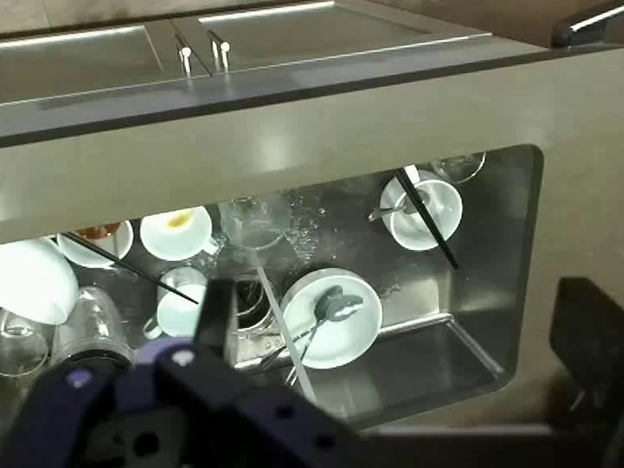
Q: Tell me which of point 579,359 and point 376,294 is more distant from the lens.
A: point 376,294
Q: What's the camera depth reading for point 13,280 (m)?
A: 0.686 metres
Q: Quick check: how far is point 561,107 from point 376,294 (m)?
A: 0.380 metres
